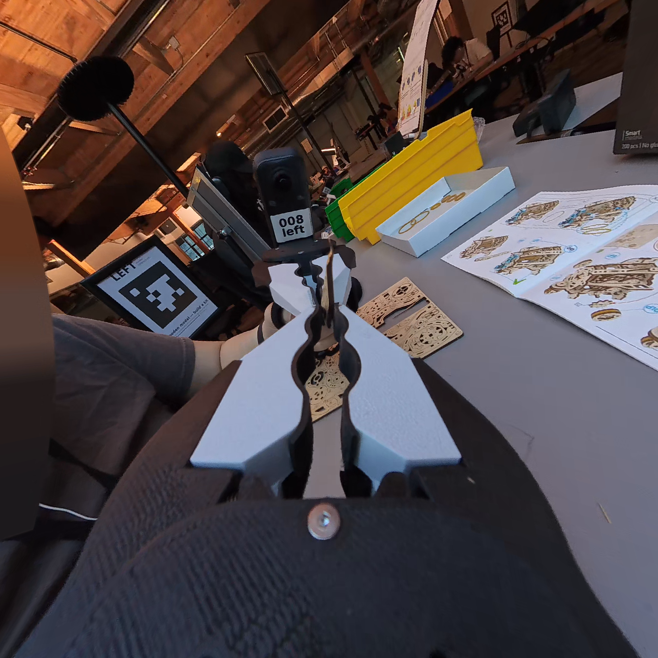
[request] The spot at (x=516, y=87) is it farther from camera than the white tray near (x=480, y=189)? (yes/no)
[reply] yes
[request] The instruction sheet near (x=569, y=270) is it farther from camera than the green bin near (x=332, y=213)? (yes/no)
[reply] no
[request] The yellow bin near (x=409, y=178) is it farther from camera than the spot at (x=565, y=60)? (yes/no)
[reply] no
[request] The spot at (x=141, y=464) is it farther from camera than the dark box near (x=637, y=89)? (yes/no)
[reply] no
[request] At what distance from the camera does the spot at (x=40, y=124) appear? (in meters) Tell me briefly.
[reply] The camera sees the spot at (x=40, y=124) at a depth of 3.041 meters.
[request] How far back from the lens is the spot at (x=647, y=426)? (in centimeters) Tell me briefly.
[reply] The spot at (x=647, y=426) has a depth from the camera of 13.3 centimeters.
